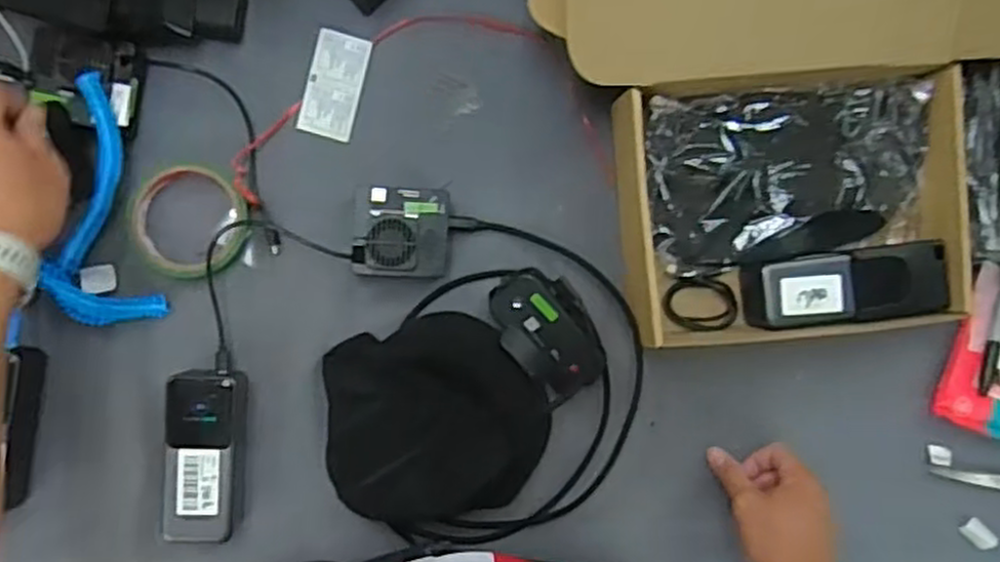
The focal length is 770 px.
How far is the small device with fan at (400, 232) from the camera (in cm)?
62.2
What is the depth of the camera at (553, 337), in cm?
63.6
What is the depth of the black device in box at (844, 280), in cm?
64.5
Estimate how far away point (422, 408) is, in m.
0.609
